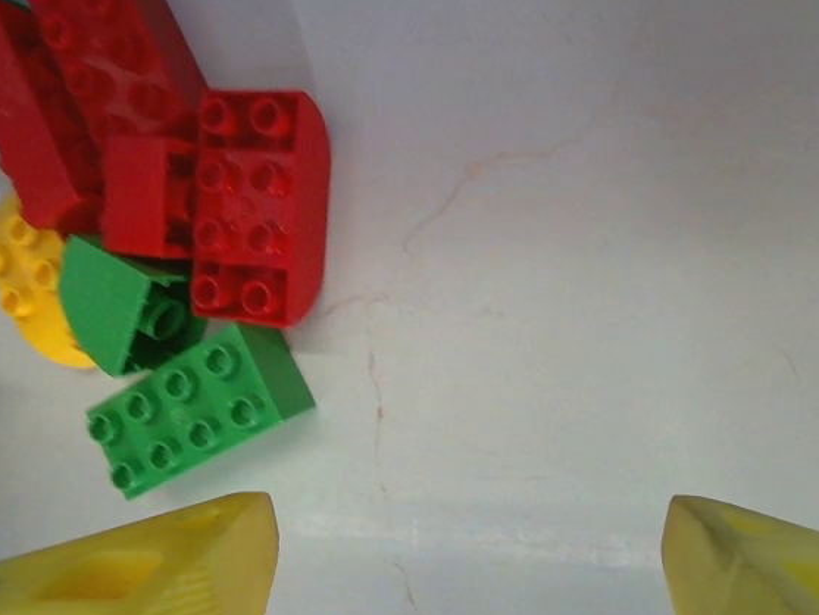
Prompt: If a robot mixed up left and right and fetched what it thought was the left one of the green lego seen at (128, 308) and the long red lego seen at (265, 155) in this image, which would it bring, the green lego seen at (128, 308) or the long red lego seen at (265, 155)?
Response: the long red lego

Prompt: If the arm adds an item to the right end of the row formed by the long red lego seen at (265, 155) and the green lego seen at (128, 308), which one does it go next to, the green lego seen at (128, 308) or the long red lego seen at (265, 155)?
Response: the long red lego

